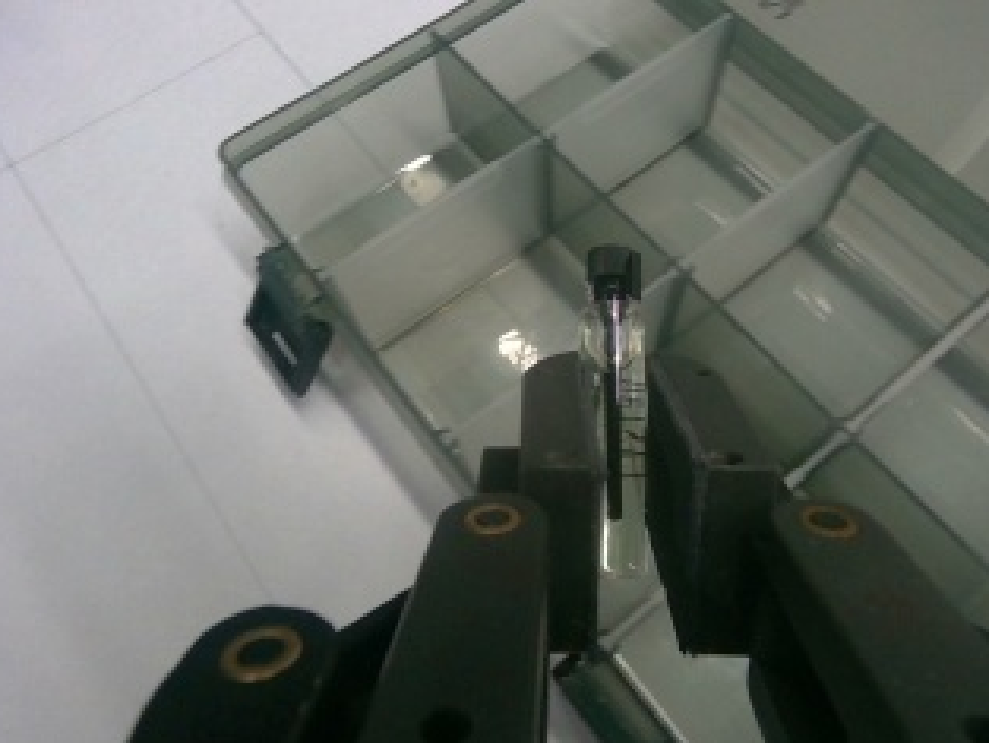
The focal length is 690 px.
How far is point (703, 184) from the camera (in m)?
0.207
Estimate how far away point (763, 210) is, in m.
0.155
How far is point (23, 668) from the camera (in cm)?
16.1
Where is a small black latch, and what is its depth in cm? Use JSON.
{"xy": [289, 308], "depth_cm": 16.4}
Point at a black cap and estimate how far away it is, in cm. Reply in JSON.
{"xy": [611, 260], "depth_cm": 9.4}
